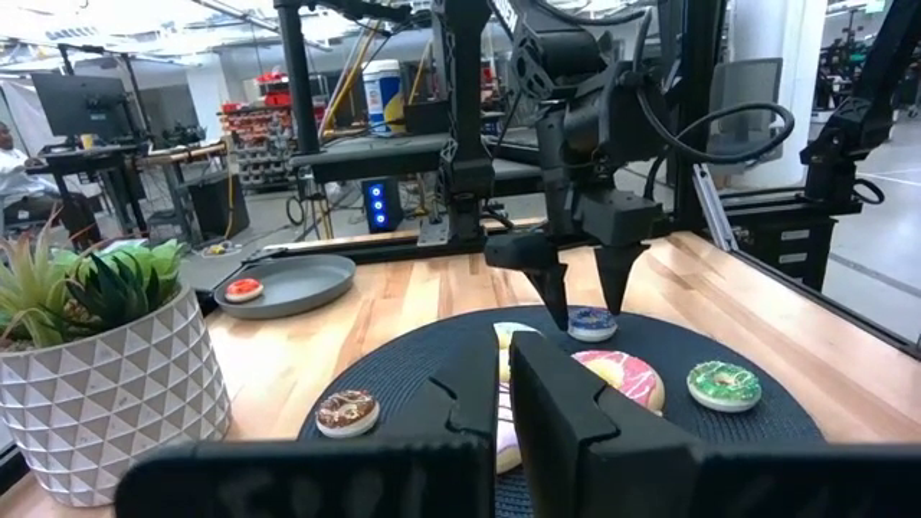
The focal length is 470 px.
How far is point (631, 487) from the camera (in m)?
0.05
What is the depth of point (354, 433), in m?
0.37
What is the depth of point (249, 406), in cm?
43.5
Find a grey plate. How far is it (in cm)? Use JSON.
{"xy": [305, 281], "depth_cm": 70.5}
